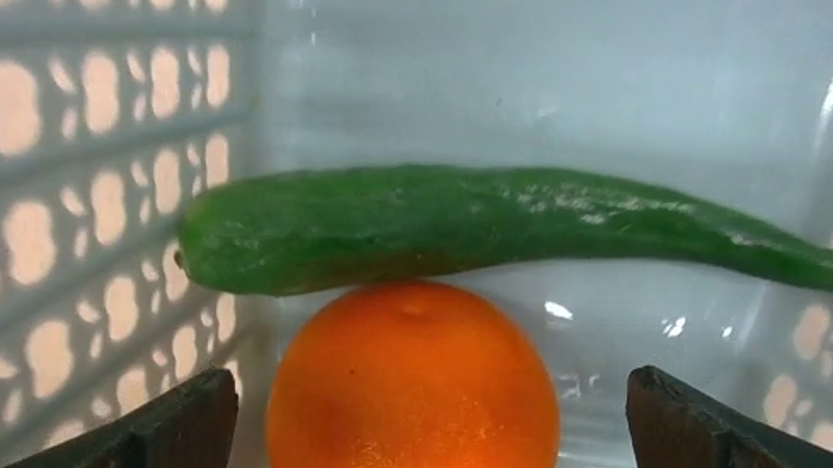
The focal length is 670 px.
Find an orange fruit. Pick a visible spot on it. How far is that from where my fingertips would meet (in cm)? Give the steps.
Where the fingertips would meet: at (430, 379), depth ≈ 15.0 cm
Orange fruit: at (414, 417), depth ≈ 14.9 cm
Forward = object depth - fingertip depth = 14.9 - 15.0 = -0.1 cm
Right of the fingertips ≈ -0.3 cm
Down from the fingertips ≈ 0.8 cm
Distance = sqrt(forward^2 + right^2 + down^2) = sqrt((-0.1)^2 + (-0.3)^2 + 0.8^2) = 0.9 cm
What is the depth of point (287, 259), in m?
0.156
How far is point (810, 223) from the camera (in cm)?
17.6
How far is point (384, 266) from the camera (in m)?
0.165
